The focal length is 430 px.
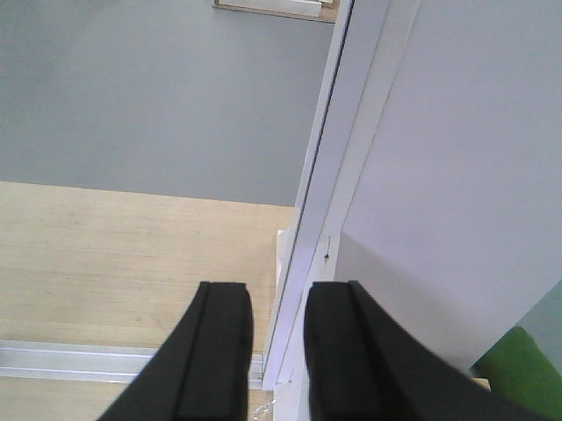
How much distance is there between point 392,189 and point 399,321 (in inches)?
13.26

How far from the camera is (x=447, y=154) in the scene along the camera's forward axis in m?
0.54

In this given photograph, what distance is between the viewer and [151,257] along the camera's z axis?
4.091 ft

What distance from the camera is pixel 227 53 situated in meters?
2.21

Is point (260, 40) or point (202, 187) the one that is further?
point (260, 40)

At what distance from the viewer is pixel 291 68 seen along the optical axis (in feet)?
7.15

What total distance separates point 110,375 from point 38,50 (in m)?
1.63

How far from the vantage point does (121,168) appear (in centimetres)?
151.9

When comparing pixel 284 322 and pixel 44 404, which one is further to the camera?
pixel 44 404

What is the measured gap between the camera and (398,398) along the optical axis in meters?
0.07

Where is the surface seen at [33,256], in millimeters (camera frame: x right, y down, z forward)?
(-679, 165, 1196)

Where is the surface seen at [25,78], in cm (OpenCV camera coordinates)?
(-107.3, -49.2, 182.5)

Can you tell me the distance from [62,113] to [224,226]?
2.782ft

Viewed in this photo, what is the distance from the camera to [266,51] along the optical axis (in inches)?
89.68

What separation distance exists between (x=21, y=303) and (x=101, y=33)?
5.073 feet

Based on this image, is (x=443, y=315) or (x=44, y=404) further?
(x=44, y=404)

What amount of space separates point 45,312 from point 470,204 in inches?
39.99

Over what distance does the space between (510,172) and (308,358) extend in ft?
1.78

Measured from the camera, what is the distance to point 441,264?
69.2 cm

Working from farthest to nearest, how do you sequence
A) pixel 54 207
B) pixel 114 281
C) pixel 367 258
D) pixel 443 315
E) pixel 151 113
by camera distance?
pixel 151 113 > pixel 54 207 > pixel 114 281 > pixel 443 315 > pixel 367 258

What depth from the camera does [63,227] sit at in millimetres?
1278

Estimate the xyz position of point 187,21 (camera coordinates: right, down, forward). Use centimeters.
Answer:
(-52.1, -96.1, 239.9)

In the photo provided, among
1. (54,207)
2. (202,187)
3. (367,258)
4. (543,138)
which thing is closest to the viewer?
(543,138)
